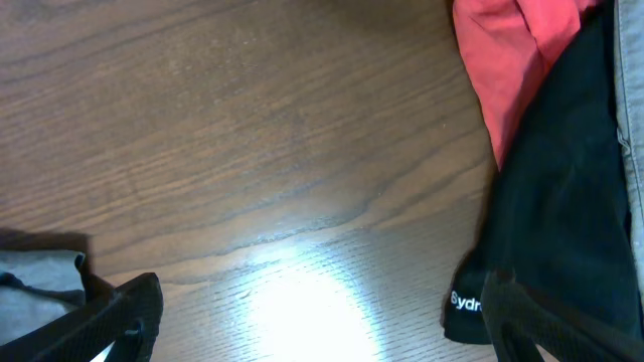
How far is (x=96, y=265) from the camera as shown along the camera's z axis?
26.9 centimetres

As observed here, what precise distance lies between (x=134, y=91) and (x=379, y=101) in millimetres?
186

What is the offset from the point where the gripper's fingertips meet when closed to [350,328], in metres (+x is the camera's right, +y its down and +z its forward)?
(0.026, 0.088, 0.174)

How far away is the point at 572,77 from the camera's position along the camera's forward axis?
0.695 ft

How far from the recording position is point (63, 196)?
261 millimetres

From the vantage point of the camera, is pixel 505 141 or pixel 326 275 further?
pixel 326 275

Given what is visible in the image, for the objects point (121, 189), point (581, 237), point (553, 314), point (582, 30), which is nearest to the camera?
point (553, 314)

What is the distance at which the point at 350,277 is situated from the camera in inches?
10.32

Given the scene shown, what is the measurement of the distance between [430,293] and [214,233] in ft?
0.589

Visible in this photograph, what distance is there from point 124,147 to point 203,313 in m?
0.149

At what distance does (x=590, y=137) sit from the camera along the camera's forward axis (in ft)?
0.719

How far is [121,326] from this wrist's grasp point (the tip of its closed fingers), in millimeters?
50

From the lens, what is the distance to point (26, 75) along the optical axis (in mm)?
248

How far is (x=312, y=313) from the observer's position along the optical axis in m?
0.268

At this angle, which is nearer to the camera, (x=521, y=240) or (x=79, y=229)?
(x=521, y=240)

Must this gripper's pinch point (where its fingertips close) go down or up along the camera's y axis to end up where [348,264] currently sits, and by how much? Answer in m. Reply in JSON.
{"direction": "down", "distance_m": 0.033}

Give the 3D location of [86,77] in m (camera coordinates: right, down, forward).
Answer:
(-0.177, -0.078, 0.246)

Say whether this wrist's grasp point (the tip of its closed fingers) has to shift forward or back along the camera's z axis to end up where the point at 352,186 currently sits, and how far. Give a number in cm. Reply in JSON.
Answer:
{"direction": "forward", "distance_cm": 15.7}

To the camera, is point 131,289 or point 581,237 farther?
point 581,237

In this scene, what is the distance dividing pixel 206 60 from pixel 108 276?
19.5 cm

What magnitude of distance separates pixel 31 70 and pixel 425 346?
14.93 inches

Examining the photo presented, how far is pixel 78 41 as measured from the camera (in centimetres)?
24.2

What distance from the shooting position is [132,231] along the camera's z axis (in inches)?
10.36

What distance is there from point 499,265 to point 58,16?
377 millimetres

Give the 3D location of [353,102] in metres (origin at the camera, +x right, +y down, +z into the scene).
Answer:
(0.026, -0.058, 0.242)

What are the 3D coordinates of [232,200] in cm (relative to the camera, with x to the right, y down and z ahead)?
(-6.7, 1.6, 25.6)

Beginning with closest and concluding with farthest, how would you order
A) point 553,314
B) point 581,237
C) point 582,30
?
point 553,314 → point 582,30 → point 581,237
